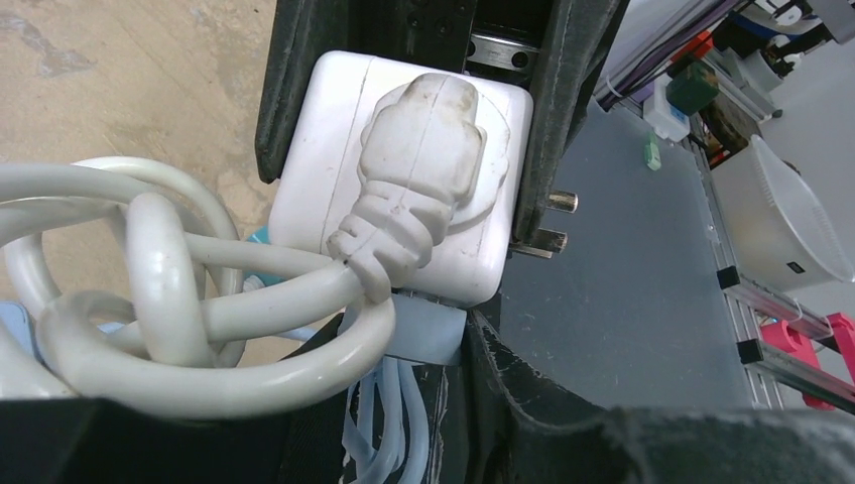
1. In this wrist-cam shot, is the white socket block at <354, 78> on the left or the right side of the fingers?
left
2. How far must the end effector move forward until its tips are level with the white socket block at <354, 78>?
approximately 1.5 cm
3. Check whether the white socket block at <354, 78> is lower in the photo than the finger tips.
no
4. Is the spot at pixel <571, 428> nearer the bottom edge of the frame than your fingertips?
yes
